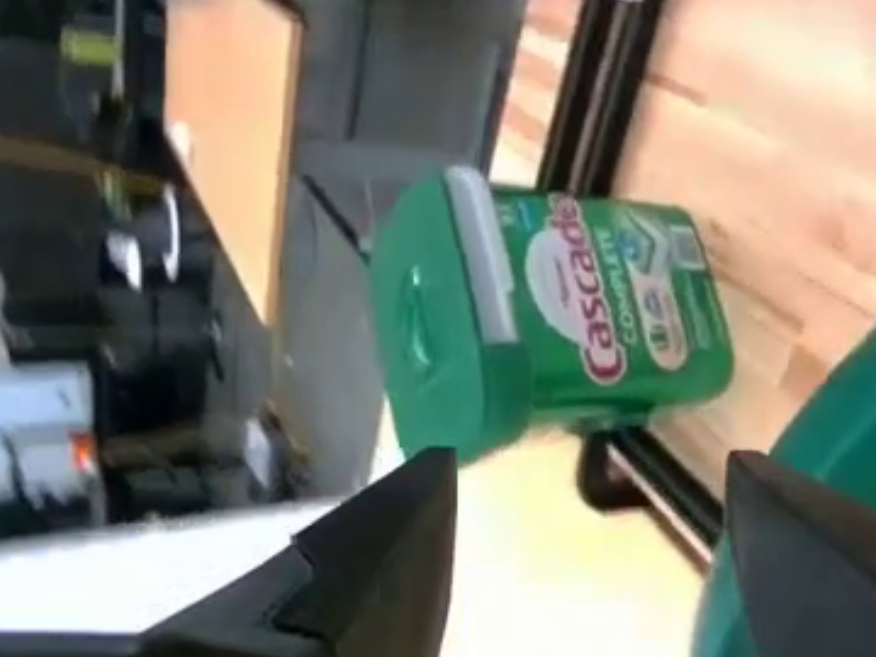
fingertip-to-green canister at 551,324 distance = 33.3 centimetres
